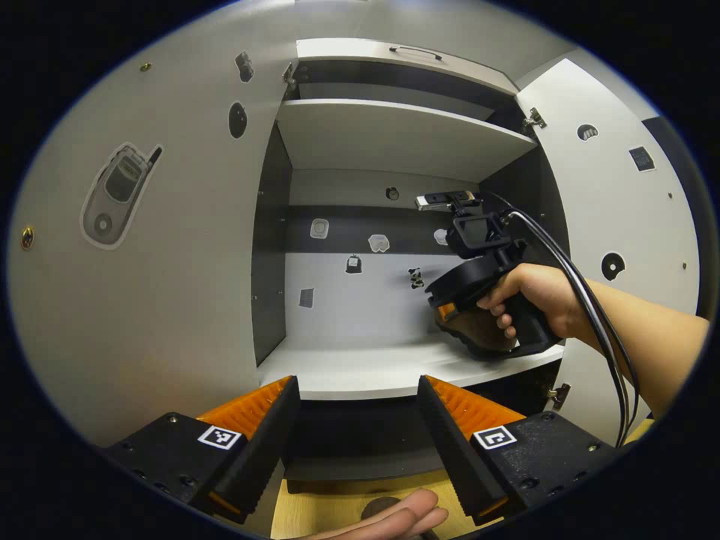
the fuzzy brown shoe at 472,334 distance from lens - 289 mm
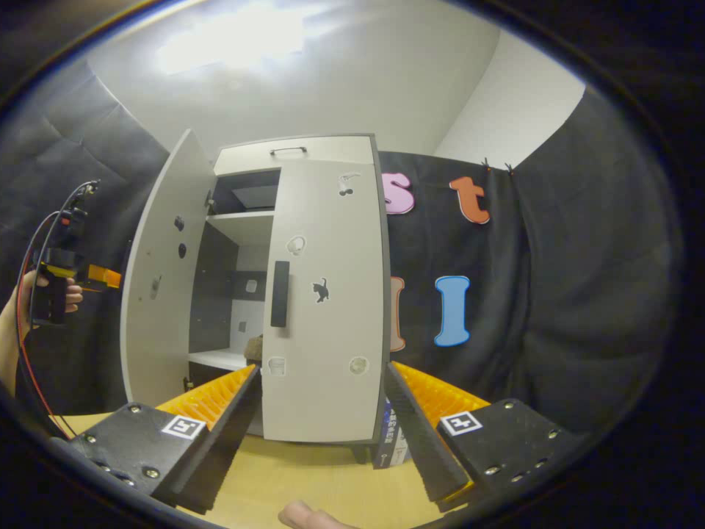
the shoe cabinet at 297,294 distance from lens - 463 mm
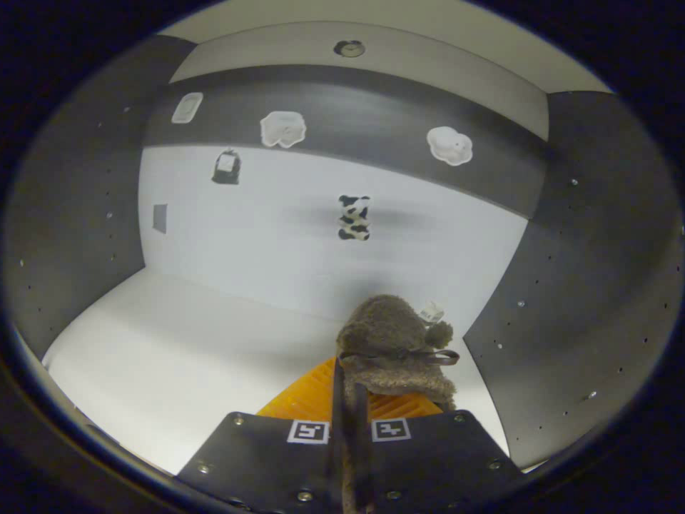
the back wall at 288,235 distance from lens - 234 mm
